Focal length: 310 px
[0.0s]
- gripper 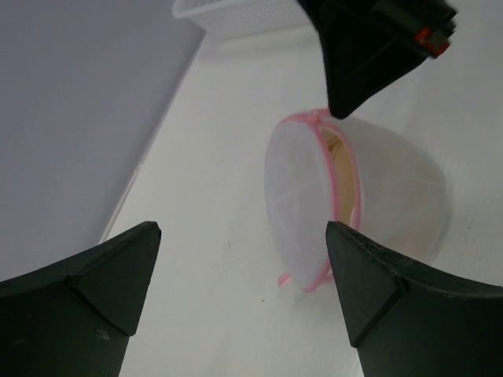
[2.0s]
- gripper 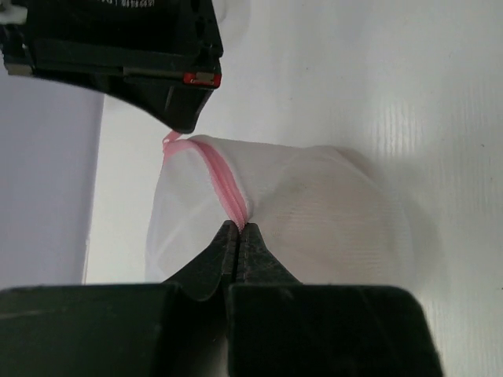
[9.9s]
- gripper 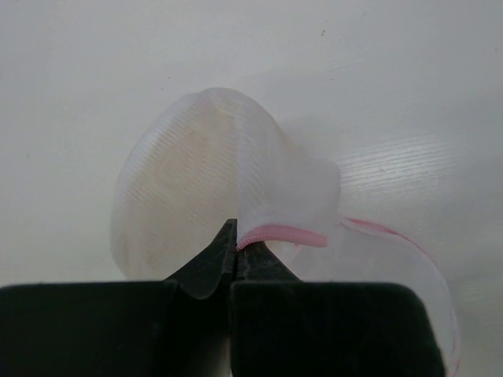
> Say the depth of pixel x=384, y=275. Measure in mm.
297 millimeters.
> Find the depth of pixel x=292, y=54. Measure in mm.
Somewhere near 323 millimeters.
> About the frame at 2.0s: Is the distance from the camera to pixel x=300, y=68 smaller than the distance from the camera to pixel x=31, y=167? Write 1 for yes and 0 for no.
1
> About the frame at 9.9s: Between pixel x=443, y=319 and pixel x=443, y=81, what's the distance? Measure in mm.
About 230 millimeters, straight-line.
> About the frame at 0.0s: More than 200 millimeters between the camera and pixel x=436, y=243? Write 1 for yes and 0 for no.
1
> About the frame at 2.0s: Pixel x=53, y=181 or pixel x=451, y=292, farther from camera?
Pixel x=53, y=181 is deeper.
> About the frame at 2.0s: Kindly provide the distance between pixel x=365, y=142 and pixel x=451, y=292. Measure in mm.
Roughly 158 millimeters in a straight line.
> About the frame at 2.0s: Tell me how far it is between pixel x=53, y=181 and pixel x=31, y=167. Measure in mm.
About 43 millimeters, straight-line.
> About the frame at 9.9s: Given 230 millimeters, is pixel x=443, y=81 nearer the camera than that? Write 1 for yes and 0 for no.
0
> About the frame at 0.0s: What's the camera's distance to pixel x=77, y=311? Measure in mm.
That's 82 millimeters.
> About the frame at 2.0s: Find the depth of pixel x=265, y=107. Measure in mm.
Pixel x=265, y=107 sits about 396 millimeters away.
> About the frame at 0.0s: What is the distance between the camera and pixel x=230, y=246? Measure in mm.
The camera is 434 millimeters from pixel x=230, y=246.
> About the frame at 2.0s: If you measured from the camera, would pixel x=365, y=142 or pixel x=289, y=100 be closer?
Pixel x=365, y=142 sits closer.
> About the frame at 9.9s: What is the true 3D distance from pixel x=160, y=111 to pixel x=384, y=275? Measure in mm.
Estimated: 290 millimeters.
